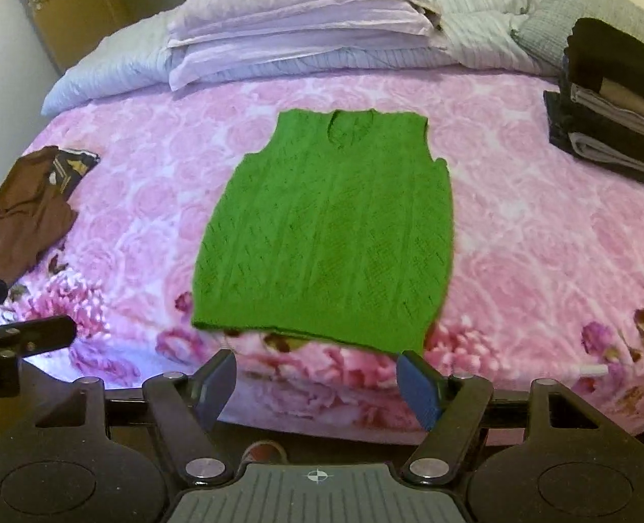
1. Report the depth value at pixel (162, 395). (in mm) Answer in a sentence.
Pixel (162, 395) appears at a camera distance of 81 mm.
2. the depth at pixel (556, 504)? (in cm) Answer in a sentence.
The range from the camera to pixel (556, 504) is 4.2 cm.
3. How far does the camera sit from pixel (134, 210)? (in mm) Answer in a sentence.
Measured from the camera, pixel (134, 210) is 743 mm away.
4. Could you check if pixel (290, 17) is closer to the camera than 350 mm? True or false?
False
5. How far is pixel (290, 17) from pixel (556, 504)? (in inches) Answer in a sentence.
The Euclidean distance from pixel (290, 17) to pixel (556, 504) measures 41.1 in.
